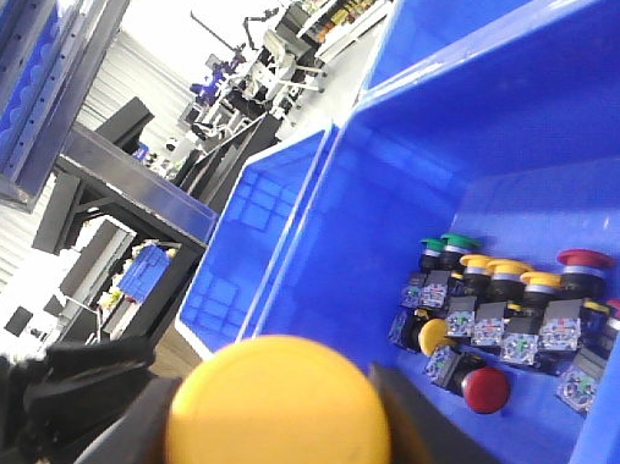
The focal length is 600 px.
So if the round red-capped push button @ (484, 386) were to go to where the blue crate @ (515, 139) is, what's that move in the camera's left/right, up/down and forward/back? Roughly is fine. 2 inches right, 8 inches up and 2 inches forward.
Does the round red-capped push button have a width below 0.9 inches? No.
